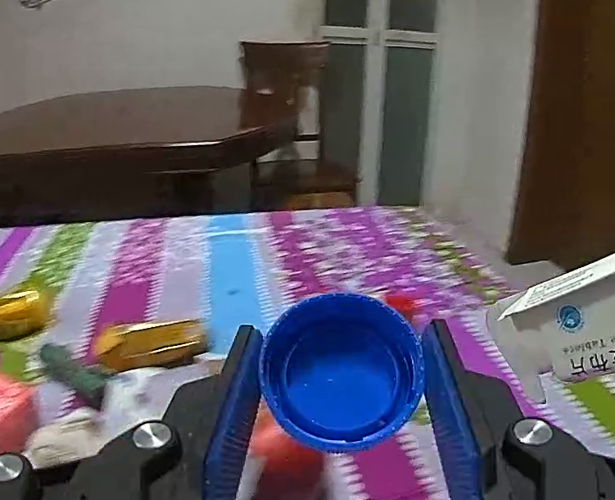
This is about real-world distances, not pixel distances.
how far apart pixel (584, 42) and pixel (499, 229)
About 1.02 metres apart.
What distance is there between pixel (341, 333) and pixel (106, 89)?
Just about 2.38 metres.
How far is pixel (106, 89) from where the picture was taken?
Roughly 2.16 metres.
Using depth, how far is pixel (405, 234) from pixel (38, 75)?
Best guess: 2.12 metres.
